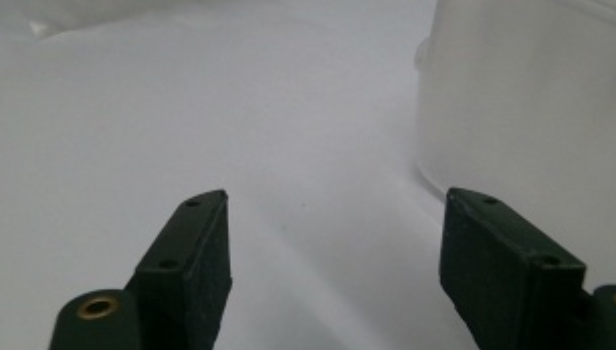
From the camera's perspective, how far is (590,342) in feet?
0.208

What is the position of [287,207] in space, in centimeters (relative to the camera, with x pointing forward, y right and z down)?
(17.3, -0.8, 1.3)

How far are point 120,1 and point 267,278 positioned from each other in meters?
0.234

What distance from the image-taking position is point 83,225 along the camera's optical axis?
0.169m

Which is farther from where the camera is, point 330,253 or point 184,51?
point 184,51

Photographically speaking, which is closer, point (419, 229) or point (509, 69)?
point (509, 69)

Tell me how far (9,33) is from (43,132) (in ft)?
0.353

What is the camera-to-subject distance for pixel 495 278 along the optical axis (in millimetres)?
77

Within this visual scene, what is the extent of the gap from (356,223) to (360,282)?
0.025m

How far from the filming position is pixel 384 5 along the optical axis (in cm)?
27.8

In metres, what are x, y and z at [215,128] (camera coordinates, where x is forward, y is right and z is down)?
(0.205, -0.043, -0.022)

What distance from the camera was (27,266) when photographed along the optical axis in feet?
0.517

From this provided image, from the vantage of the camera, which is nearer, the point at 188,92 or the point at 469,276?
the point at 469,276

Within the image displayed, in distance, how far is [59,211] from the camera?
17.4 centimetres

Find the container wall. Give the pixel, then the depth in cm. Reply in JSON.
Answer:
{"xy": [578, 120], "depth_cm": 10.5}

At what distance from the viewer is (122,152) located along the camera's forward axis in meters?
0.196

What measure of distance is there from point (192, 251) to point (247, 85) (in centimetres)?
16.4

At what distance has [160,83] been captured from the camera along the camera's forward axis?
22.9 cm
